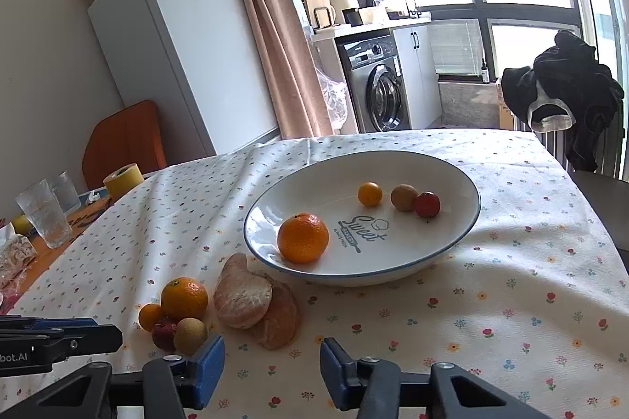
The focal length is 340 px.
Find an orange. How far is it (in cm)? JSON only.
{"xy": [303, 234], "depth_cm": 27.2}
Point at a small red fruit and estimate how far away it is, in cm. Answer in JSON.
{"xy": [426, 203], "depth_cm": 27.8}
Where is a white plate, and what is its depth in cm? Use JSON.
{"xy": [377, 245], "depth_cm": 28.1}
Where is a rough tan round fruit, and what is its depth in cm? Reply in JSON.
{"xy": [191, 332], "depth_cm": 24.3}
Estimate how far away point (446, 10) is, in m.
1.836
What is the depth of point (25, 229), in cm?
72.5
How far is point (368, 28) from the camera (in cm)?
148.0
